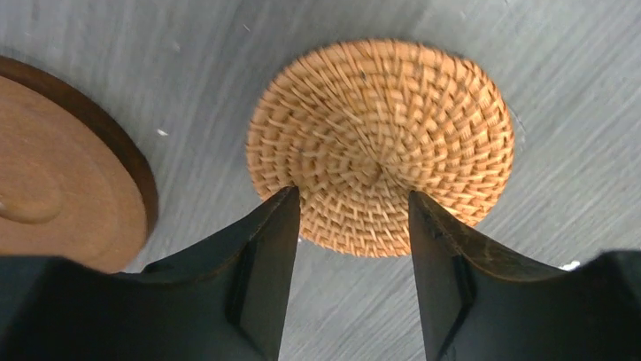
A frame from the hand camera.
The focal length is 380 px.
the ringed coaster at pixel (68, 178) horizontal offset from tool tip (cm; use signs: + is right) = -11
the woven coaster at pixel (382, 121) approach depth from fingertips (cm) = 1
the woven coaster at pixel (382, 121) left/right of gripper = right
